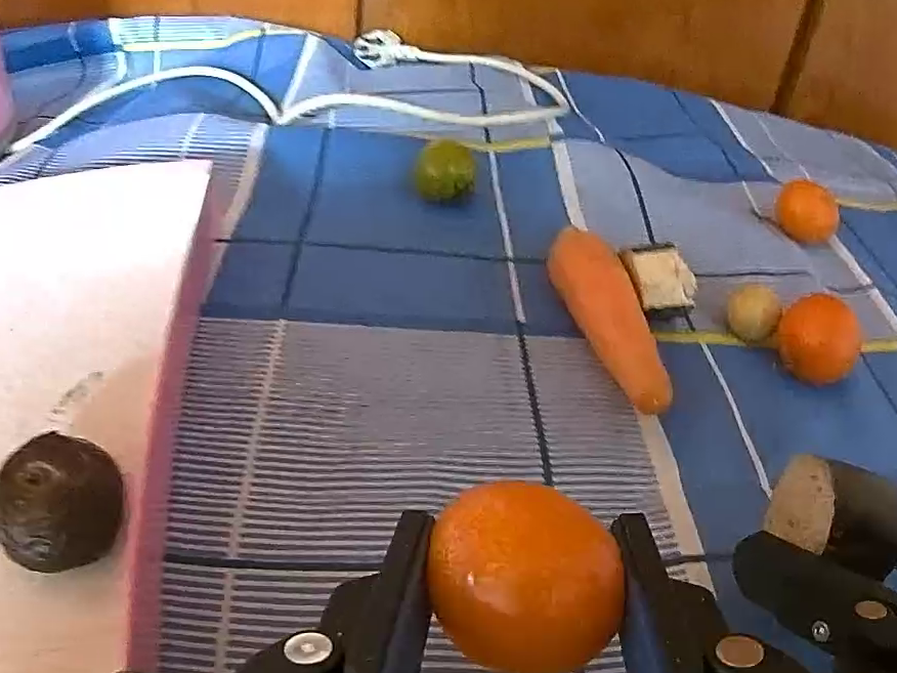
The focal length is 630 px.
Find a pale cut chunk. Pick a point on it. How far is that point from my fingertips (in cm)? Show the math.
Where the fingertips would meet: at (518, 527), depth ≈ 13.1 cm
Pale cut chunk: at (657, 278), depth ≈ 25.4 cm
Ahead = object depth − fingertip depth = 25.4 − 13.1 = 12.3 cm
Right of the fingertips ≈ 5.7 cm
Down from the fingertips ≈ -7.0 cm
Straight-line distance = √(ahead² + right² + down²) = √(12.3² + 5.7² + (-7.0)²) = 15.3 cm
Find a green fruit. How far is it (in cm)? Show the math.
Pixel: (442, 171)
Edge pixels: (413, 169), (478, 175)
Apparent size = √((478 − 413)² + (175 − 169)²) = 65 px
Physical size ≈ 3.2 cm
Depth = focal length × physical size ÷ apparent size = 630 × 3.2 ÷ 65 = 31.0 cm
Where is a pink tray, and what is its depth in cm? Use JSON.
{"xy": [13, 286], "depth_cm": 20.9}
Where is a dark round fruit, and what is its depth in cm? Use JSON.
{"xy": [58, 503], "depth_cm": 12.7}
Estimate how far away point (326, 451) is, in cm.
18.9
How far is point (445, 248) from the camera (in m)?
0.280
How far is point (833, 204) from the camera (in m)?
0.337
